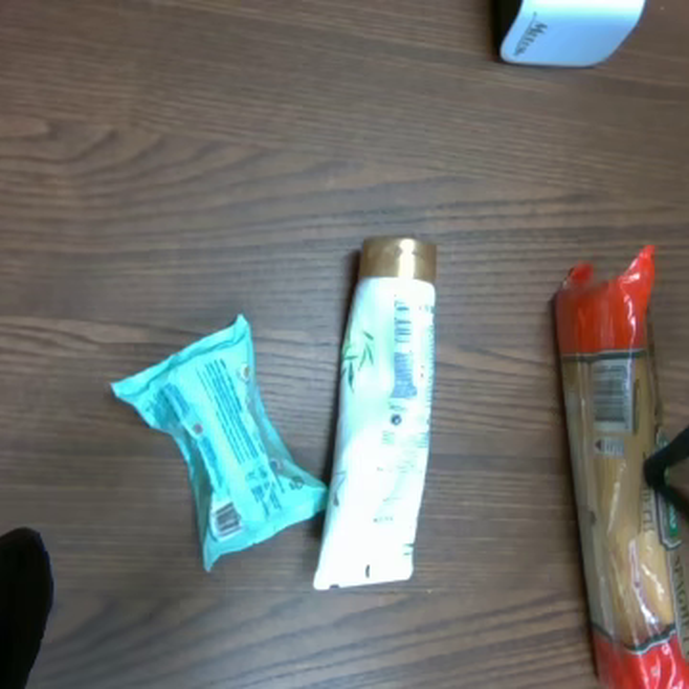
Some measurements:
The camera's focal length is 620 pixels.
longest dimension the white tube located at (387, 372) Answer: 20.9 cm.
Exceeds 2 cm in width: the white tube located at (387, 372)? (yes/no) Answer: Yes.
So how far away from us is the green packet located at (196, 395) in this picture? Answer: 35.1 cm.
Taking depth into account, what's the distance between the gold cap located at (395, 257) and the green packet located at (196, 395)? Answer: 14.1 cm.
